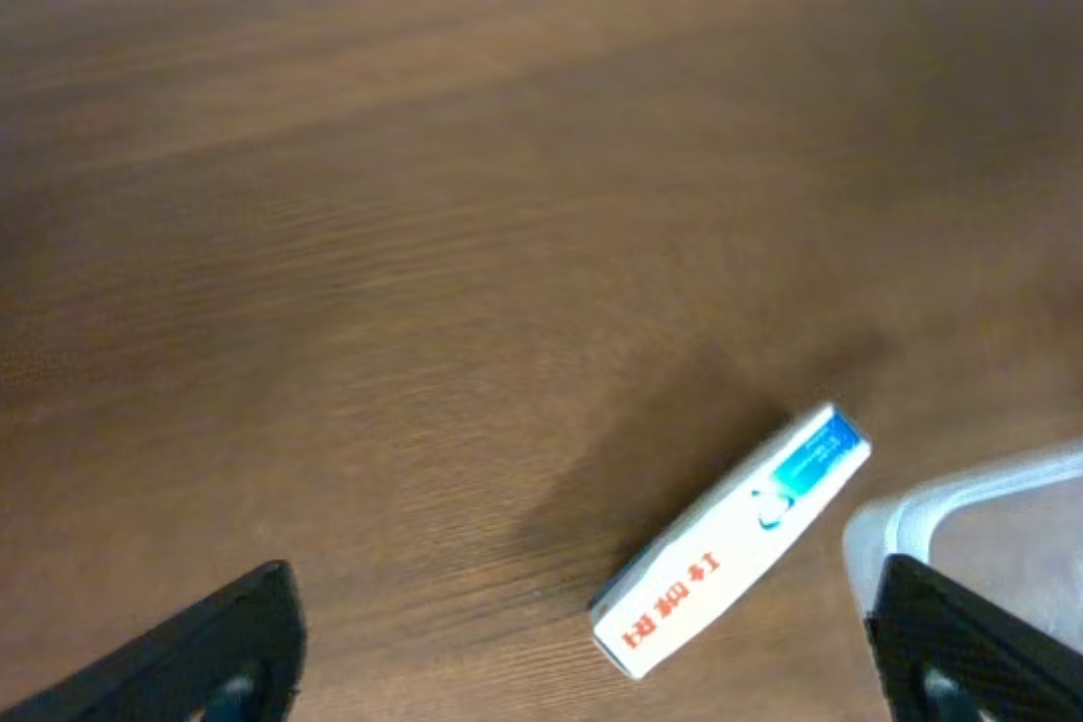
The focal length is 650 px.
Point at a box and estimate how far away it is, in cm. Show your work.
Pixel: (731, 542)
Opposite edges: (608, 654), (850, 422)
Size in the image = √((850 − 608)² + (654 − 422)²) = 335 px
Actual size ≈ 12.4 cm
Distance = focal length × actual size ÷ size in the image = 650 × 12.4 ÷ 335 = 24.1 cm
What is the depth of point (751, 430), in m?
0.295
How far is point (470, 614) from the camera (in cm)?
28.5
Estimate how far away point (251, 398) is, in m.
0.315
